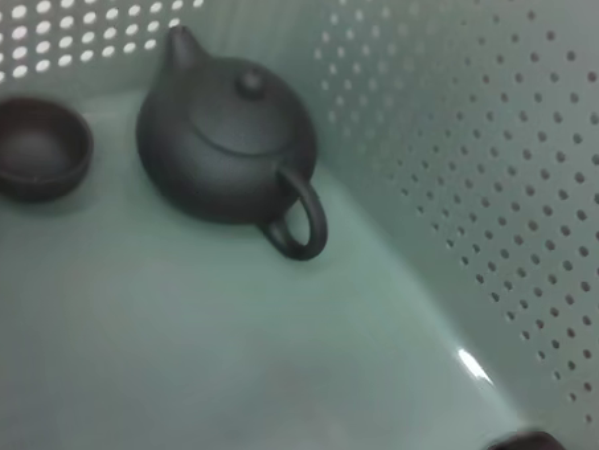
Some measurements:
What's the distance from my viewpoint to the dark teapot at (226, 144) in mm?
approx. 330 millimetres
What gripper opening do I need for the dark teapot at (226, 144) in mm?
approx. 79 millimetres
